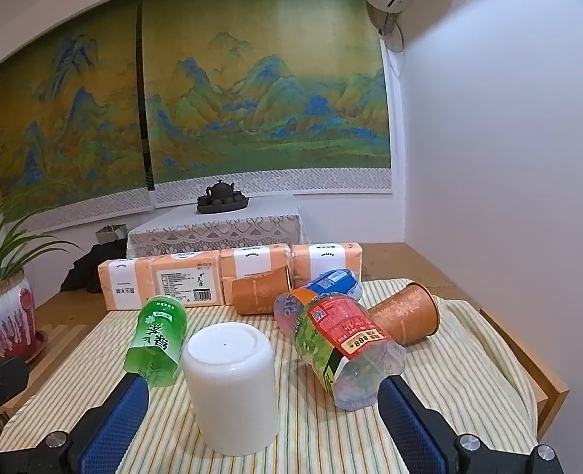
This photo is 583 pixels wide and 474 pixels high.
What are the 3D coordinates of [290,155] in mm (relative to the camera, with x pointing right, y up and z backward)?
(2, 495, -1798)

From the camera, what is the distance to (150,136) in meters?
1.715

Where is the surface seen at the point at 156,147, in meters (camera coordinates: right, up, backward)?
(-0.828, 0.593, -1.737)

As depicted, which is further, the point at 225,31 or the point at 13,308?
the point at 225,31

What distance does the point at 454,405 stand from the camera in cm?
24.2

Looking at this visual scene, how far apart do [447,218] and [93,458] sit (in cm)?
157.0

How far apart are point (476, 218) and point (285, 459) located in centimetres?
124.6

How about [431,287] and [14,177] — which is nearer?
[431,287]

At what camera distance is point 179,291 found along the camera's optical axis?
1.548ft

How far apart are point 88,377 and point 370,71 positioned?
6.532 ft

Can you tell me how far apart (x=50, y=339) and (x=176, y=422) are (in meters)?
0.382

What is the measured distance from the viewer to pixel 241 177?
5.986ft

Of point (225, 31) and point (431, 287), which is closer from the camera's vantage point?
point (431, 287)

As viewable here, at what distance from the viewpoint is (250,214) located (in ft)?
4.082

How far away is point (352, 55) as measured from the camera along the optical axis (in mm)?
1643

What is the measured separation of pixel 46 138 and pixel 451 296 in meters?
2.705

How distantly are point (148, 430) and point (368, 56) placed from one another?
6.732 feet

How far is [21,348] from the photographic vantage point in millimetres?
317

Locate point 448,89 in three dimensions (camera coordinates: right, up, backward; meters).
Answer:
(0.742, 0.725, -1.186)

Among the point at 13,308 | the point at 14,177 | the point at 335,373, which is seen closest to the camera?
the point at 335,373

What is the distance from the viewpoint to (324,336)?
26.8cm

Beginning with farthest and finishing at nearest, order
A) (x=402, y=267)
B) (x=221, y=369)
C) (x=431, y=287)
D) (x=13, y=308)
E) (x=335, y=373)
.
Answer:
(x=402, y=267) > (x=431, y=287) > (x=13, y=308) > (x=335, y=373) > (x=221, y=369)

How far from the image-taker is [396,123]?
1.752 meters
